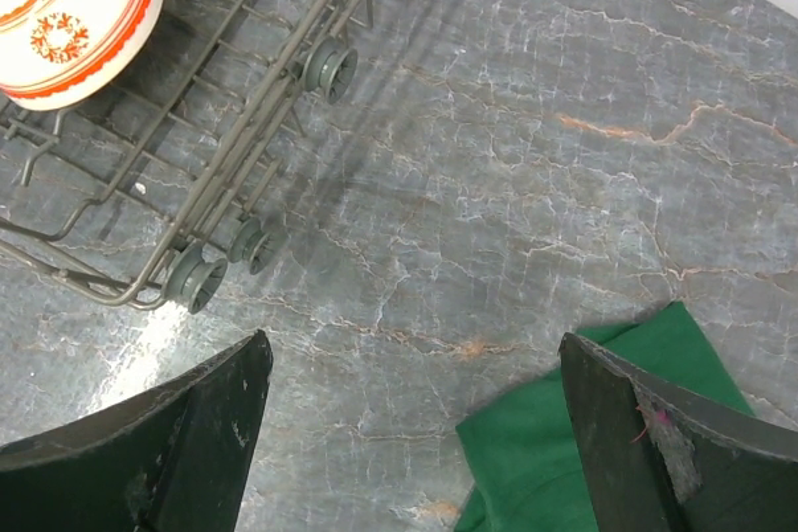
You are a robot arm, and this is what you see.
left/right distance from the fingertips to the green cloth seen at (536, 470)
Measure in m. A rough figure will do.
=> The left/right displacement of the green cloth seen at (536, 470) relative to the tool tip is 0.07 meters right.
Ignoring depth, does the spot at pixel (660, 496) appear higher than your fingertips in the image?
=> No.
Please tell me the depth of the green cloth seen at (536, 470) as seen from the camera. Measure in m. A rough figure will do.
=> Measured from the camera, the green cloth seen at (536, 470) is 0.30 meters away.
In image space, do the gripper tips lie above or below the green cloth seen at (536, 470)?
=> The gripper tips appear above the green cloth seen at (536, 470) in the image.
